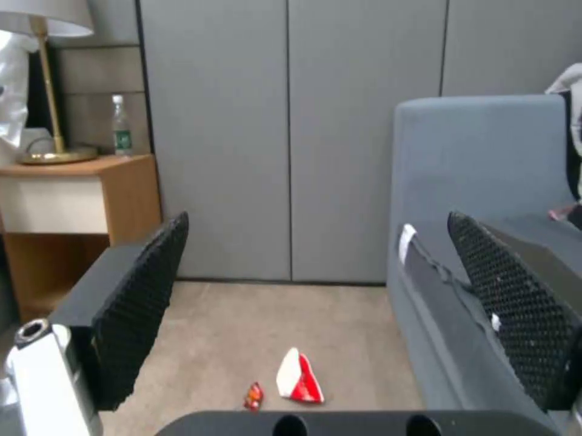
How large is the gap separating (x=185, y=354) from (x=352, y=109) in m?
0.87

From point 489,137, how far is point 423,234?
0.37 meters

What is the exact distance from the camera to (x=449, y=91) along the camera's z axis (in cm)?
105.2

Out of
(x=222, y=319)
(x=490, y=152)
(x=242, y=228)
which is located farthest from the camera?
(x=242, y=228)

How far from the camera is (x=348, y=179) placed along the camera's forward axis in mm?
1187

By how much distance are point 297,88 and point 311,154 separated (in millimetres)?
197

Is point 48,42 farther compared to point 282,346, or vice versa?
point 48,42

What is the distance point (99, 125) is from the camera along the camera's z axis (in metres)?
1.24

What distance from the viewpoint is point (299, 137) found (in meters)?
1.17

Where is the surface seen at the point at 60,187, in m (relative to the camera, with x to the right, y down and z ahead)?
(-0.739, -0.072, 0.940)

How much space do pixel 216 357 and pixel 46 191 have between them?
68.0 centimetres

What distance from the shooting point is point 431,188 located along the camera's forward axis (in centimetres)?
95.5

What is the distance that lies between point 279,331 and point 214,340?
21.9 centimetres

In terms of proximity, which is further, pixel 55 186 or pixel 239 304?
pixel 239 304

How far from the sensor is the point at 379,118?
1.11 metres

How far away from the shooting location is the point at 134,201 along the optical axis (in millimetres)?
1097

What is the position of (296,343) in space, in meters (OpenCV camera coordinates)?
(0.017, 0.311, 0.970)

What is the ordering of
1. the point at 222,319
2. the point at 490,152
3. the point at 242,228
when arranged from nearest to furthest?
the point at 490,152 → the point at 222,319 → the point at 242,228

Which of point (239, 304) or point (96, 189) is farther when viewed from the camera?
point (239, 304)

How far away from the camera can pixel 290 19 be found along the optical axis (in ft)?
3.50

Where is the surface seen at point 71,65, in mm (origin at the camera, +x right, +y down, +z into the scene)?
(-890, -462, 1184)

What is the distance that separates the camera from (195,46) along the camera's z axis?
44.16 inches

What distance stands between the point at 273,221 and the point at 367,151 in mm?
445
